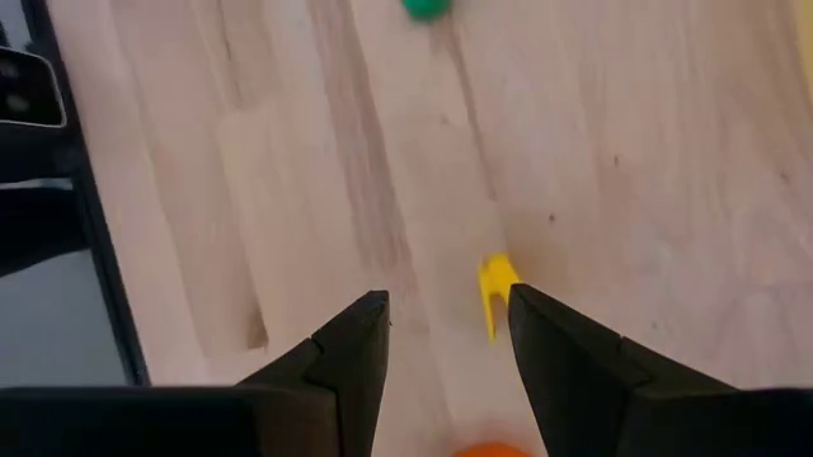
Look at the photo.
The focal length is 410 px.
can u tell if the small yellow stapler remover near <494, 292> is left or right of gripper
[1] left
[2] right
2
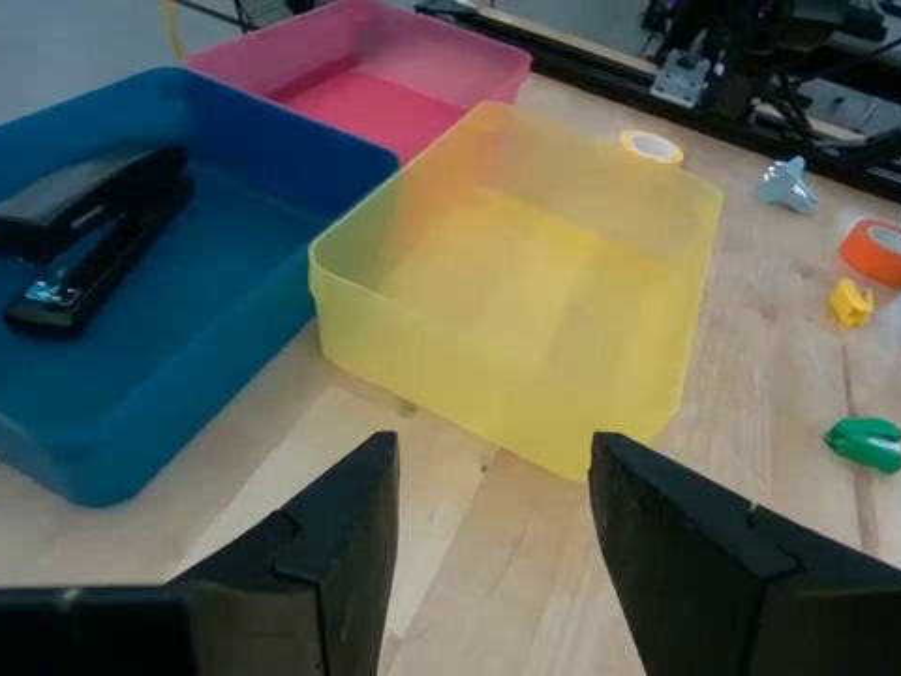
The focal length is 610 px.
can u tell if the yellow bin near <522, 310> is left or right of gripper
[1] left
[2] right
2
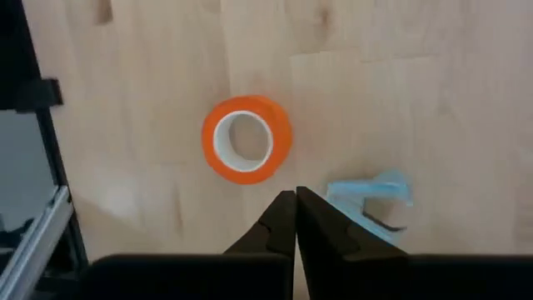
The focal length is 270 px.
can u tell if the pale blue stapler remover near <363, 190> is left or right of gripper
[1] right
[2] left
1
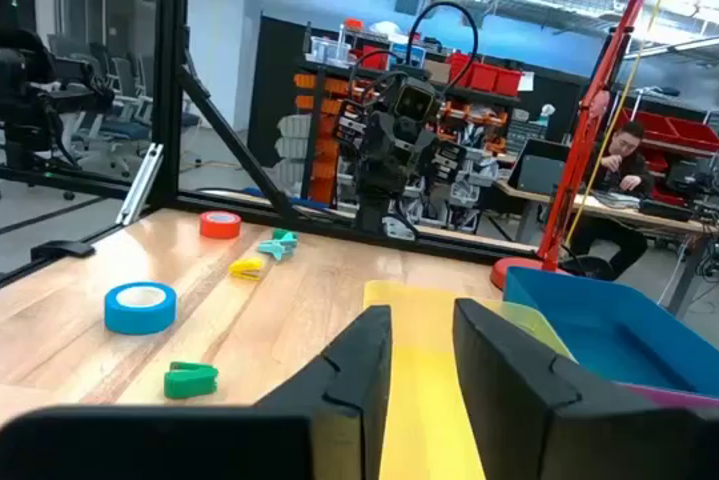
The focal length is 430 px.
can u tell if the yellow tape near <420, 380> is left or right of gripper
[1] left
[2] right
2
